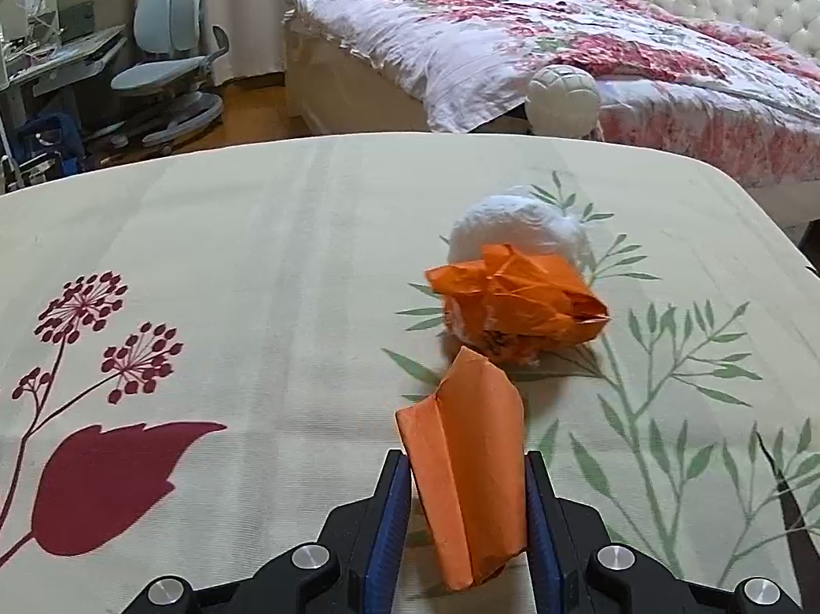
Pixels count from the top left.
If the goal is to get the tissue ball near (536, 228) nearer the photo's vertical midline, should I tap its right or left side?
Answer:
right
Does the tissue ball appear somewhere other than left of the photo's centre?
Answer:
yes
